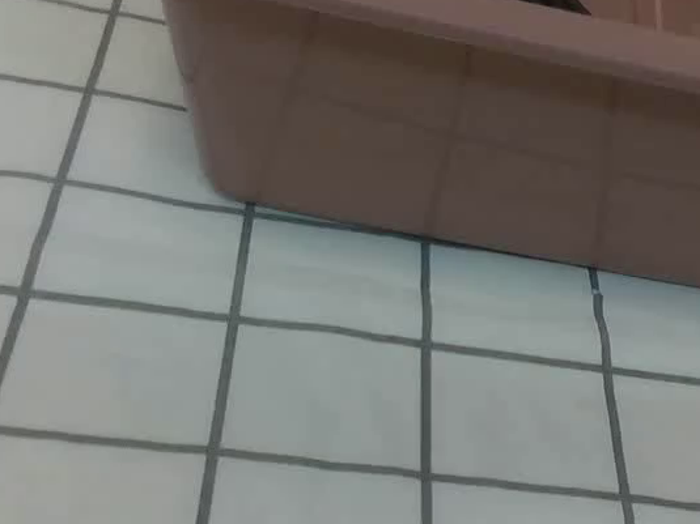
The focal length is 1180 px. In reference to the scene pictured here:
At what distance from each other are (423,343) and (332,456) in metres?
0.04

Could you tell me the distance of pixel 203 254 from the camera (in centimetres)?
30.0

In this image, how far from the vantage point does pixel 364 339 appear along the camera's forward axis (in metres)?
0.29

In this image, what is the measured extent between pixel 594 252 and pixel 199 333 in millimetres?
106

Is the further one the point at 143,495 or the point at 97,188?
the point at 97,188

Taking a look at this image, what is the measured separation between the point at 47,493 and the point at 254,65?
0.331 feet

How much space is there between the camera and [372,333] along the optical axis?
28.9 cm

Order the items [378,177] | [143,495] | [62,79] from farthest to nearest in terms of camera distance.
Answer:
[62,79] → [378,177] → [143,495]

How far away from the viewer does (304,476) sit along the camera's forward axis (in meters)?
0.26

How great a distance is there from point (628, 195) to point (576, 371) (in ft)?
0.15

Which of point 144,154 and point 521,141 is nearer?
point 521,141

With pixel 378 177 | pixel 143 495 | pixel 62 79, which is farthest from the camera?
pixel 62 79

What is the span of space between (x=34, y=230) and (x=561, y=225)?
0.13m

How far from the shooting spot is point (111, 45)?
13.94 inches

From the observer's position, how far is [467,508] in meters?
0.26

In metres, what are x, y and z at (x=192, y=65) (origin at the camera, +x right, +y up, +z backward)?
(-0.035, 0.044, -0.271)

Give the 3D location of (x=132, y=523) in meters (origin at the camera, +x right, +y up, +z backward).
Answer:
(-0.044, -0.053, -0.242)

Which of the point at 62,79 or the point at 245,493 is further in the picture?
the point at 62,79

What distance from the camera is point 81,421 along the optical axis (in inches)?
10.16

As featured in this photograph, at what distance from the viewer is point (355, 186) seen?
0.980ft

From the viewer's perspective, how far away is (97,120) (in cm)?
32.9

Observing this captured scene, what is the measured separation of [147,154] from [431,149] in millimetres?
84

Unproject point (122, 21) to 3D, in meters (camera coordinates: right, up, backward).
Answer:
(-0.067, 0.071, -0.363)
